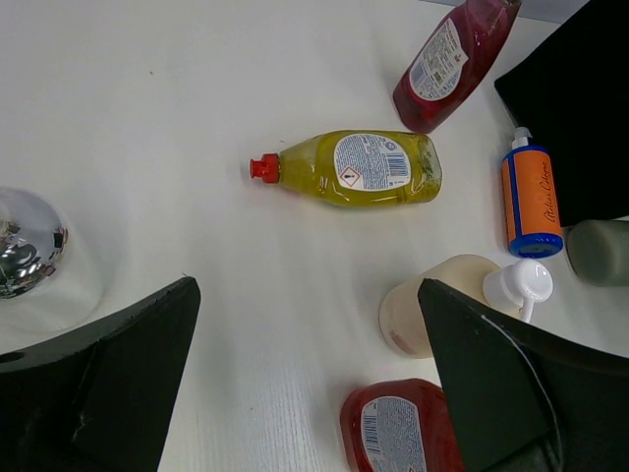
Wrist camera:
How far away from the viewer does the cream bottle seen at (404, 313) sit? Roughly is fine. The cream bottle seen at (404, 313) sits about 34 centimeters away.
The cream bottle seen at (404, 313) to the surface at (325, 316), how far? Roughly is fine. Around 8 centimeters, point to point.
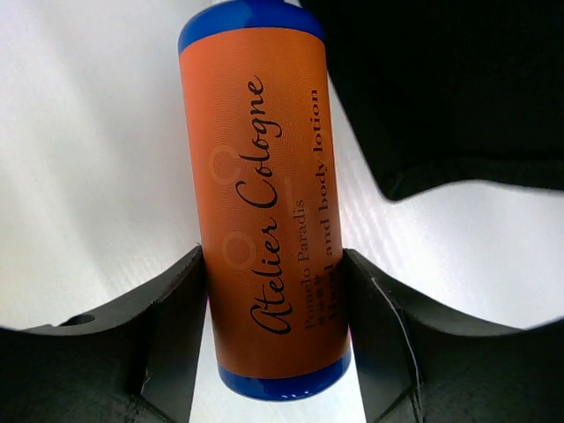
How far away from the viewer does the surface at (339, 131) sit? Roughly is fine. The surface at (339, 131) sits about 17 centimeters away.
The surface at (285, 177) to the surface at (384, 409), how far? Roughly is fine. Around 7 centimeters, point to point.
